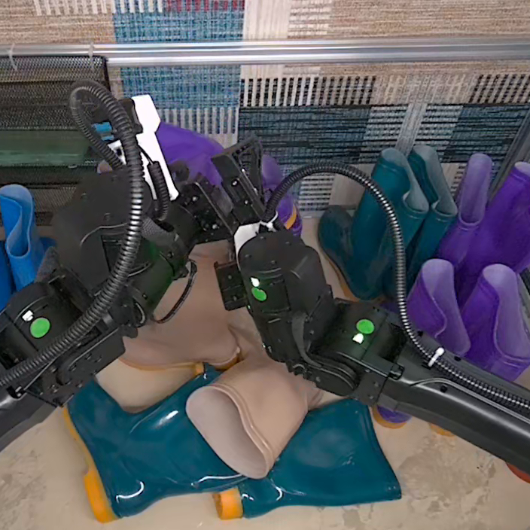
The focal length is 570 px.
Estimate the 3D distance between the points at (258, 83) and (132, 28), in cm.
24.3
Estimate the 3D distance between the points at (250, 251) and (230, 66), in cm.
60.3
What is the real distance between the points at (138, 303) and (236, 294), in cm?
21.9
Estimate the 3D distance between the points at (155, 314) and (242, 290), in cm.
18.7
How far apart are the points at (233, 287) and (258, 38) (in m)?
0.532
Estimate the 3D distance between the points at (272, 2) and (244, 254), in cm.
57.9
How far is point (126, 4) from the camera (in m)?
0.909
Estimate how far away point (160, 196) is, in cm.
50.4
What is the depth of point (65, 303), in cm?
44.0
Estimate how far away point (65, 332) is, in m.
0.412
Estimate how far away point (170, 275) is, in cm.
46.7
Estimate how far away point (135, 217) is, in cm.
33.3
